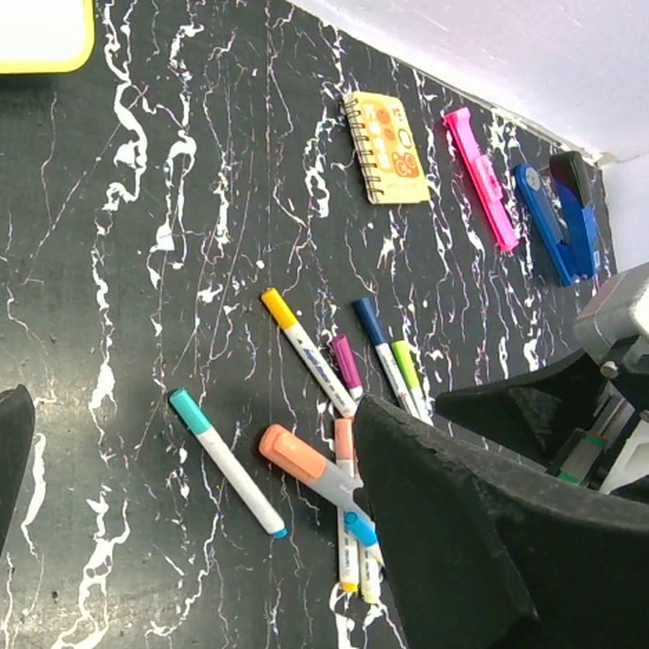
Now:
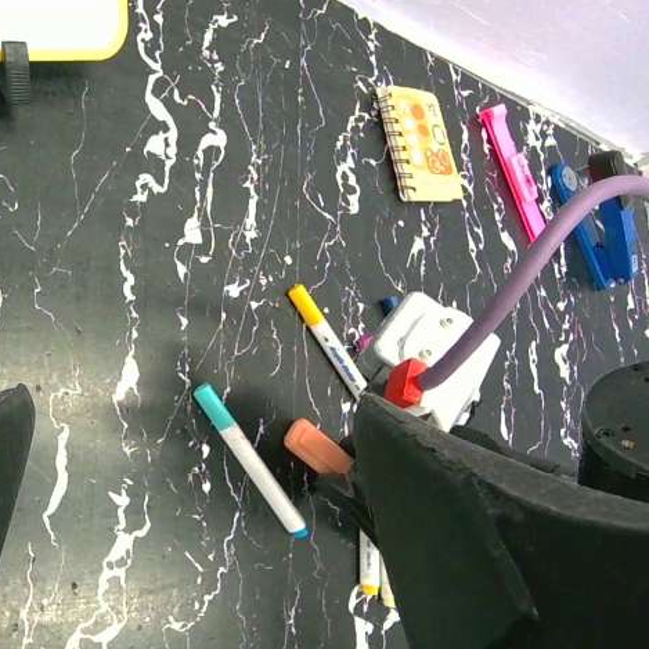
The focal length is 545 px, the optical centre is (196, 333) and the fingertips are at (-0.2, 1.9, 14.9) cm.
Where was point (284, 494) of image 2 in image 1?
[262, 496]
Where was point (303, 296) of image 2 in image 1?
[276, 300]
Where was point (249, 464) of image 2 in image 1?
[227, 467]
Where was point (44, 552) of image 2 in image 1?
[24, 562]
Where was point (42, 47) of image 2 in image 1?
[8, 60]
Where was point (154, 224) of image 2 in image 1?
[126, 233]
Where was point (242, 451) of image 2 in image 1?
[220, 455]
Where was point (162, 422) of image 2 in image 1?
[139, 428]
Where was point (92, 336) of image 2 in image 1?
[66, 345]
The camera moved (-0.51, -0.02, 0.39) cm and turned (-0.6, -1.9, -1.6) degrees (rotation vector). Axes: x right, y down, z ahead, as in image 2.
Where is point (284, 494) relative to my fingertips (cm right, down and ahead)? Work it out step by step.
In image 1: (262, 496)
Lens distortion: small
Without the rotation = (262, 496) rotated by (0.6, 1.9, 1.6) degrees = (276, 493)
Shift in x = 276 - 284 = -8 px, too small to triangulate
Depth ~ 35.5 cm
Right of the camera = (x - centre x) * depth / focal length = (284 - 196) * 35.5 / 545 = 5.7 cm
Down from the camera = (y - centre y) * depth / focal length = (494 - 333) * 35.5 / 545 = 10.5 cm
Offset = (right, down, depth) - fingertips = (5.7, 10.5, 35.5) - (-0.2, 1.9, 14.9) = (5.9, 8.6, 20.6) cm
Is that point where the fingertips would close? no
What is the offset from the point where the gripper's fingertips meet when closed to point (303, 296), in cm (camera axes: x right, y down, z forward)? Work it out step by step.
In image 1: (276, 300)
Lens distortion: small
Without the rotation = (276, 300) rotated by (0.6, 1.9, 1.6) degrees = (296, 297)
Shift in x = 296 - 303 = -7 px, too small to triangulate
Depth ~ 38.9 cm
Right of the camera = (x - centre x) * depth / focal length = (303 - 196) * 38.9 / 545 = 7.6 cm
Down from the camera = (y - centre y) * depth / focal length = (296 - 333) * 38.9 / 545 = -2.6 cm
Offset = (right, down, depth) - fingertips = (7.6, -2.6, 38.9) - (-0.2, 1.9, 14.9) = (7.8, -4.5, 24.0) cm
Is that point where the fingertips would close? no
